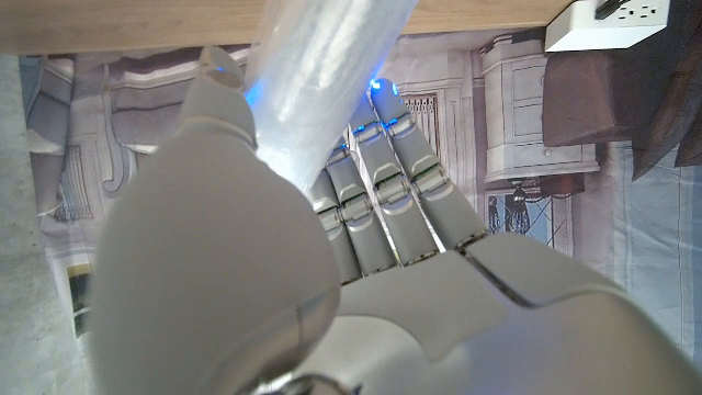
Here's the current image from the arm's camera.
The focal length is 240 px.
**Which one is closer up, the white power strip or point (x=134, y=127)? If it isn't there, say null.**
Going with the white power strip.

**Depth of point (x=551, y=211) from the viewer? Round it.**
I'd say 20 in.

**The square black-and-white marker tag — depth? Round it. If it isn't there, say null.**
null

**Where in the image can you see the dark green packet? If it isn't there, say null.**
null

**In this photo, does point (x=454, y=123) lie less than 10 in from the point the shot was taken from?**
no

